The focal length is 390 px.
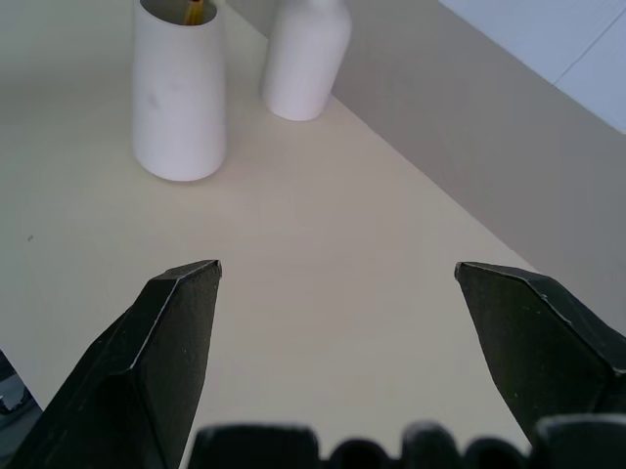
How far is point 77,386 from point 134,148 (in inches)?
13.87

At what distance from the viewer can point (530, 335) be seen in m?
0.073

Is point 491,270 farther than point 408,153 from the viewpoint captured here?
No

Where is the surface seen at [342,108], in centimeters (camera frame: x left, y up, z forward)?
(-4.8, 17.0, 52.2)

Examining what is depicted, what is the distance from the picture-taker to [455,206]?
1.577 ft

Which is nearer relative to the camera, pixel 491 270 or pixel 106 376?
pixel 106 376

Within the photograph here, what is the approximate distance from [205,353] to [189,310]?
19mm

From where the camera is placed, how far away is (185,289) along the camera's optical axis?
3.08 inches

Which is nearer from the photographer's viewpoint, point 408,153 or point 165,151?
point 165,151

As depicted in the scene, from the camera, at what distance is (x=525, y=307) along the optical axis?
0.075 meters

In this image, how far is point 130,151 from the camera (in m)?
0.380

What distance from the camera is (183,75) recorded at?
29.8cm

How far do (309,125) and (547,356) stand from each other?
1.463 feet

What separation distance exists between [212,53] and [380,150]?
10.62 inches

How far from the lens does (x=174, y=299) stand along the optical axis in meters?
0.072

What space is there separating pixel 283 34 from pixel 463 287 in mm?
384

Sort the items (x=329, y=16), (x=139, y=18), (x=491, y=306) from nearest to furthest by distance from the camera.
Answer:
(x=491, y=306) < (x=139, y=18) < (x=329, y=16)

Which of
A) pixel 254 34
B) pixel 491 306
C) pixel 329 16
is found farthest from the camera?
pixel 254 34

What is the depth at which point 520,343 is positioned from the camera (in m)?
0.076

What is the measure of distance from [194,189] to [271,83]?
163 millimetres

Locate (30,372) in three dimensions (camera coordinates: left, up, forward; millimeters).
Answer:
(193, -97, 265)

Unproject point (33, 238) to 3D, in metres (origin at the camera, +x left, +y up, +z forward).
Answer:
(0.222, -0.004, 0.309)

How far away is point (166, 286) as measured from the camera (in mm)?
75
